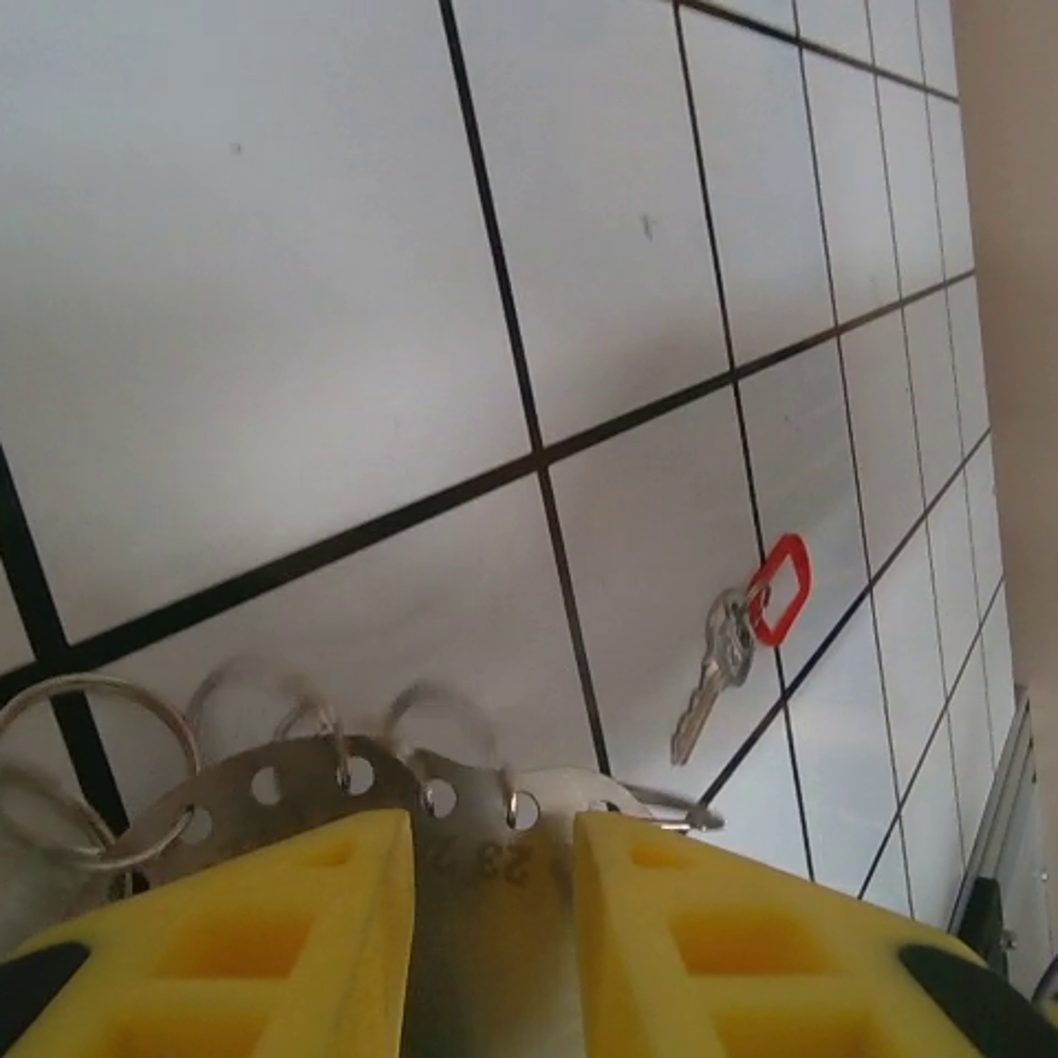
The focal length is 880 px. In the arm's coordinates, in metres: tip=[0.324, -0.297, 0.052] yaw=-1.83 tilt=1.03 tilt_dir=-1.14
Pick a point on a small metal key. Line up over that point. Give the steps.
Small metal key: pixel (728, 662)
Spot straight below the gripper: (457, 844)
Offset right in the picture ~ 0.152 m
Offset up in the picture ~ 0.016 m
Picture right, in the arm's axes = (cos(yaw), sin(yaw)) = (cos(-1.83), sin(-1.83)) = (-0.256, -0.967)
Picture up, in the arm's axes = (-sin(yaw), cos(yaw)) = (0.967, -0.256)
Move = offset right * picture right + offset up * picture up = 0.152 * (-0.256, -0.967) + 0.016 * (0.967, -0.256) = (-0.023, -0.151) m
Target = tip + move = (0.324, -0.297) + (-0.023, -0.151) = (0.301, -0.448) m
Length of the move = sqrt((-0.023)**2 + (-0.151)**2) = 0.153 m
Lined up already (within 0.02 m)? 0.153 >= 0.02, so no
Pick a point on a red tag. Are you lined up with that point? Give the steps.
Red tag: pixel (790, 549)
Spot straight below the gripper: (457, 844)
Offset right in the picture ~ 0.196 m
Offset up in the picture ~ 0.049 m
Picture right, in the arm's axes = (cos(yaw), sin(yaw)) = (cos(-1.83), sin(-1.83)) = (-0.256, -0.967)
Picture up, in the arm's axes = (-sin(yaw), cos(yaw)) = (0.967, -0.256)
Move = offset right * picture right + offset up * picture up = 0.196 * (-0.256, -0.967) + 0.049 * (0.967, -0.256) = (-0.003, -0.202) m
Target = tip + move = (0.324, -0.297) + (-0.003, -0.202) = (0.321, -0.499) m
Length of the move = sqrt((-0.003)**2 + (-0.202)**2) = 0.202 m
Lined up (within 0.02 m)? 0.202 >= 0.02, so no
